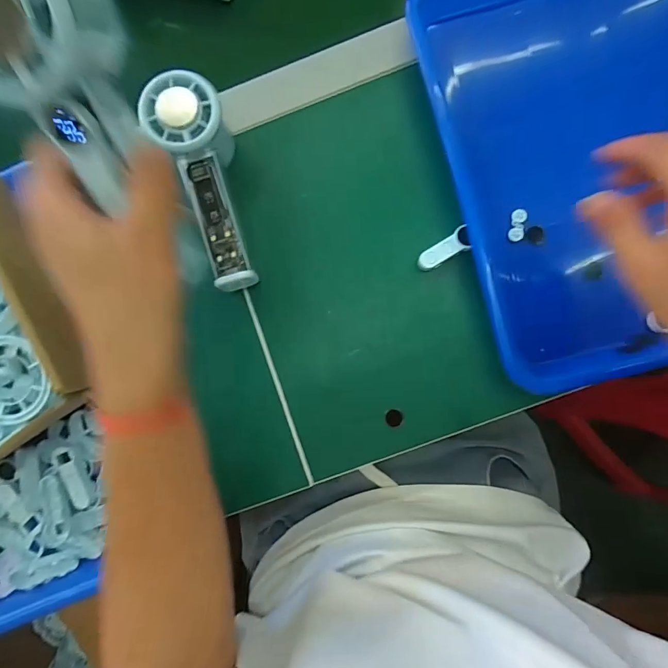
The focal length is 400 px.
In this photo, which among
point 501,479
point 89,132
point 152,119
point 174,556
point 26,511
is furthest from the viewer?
point 501,479

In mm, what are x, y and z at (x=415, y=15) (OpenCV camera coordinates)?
(63, -247, 307)

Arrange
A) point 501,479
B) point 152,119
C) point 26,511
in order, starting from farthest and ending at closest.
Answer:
point 501,479 > point 26,511 > point 152,119

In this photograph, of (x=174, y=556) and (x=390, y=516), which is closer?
(x=174, y=556)

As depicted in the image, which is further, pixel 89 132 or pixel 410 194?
pixel 410 194

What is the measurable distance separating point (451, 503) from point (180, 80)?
1.329 feet

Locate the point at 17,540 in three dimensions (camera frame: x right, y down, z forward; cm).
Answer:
(-25.7, 16.7, 32.1)

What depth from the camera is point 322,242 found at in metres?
0.331

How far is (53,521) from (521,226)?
43.2 centimetres

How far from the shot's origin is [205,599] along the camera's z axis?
0.738ft

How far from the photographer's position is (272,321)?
326mm

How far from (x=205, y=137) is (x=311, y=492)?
1.090ft

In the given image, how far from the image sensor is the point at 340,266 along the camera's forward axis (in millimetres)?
328

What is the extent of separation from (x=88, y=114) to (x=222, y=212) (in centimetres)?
12.6

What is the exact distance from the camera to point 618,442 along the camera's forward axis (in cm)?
81.1

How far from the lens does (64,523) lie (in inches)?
12.27

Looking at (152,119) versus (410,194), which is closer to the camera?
(152,119)

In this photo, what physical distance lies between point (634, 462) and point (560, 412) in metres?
0.161

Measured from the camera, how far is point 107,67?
18.6 cm

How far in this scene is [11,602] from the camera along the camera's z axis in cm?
31.9

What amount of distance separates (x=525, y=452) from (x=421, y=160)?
0.315m

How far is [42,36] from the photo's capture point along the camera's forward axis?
0.146m

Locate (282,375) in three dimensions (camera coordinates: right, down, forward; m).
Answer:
(-0.042, 0.034, 0.323)
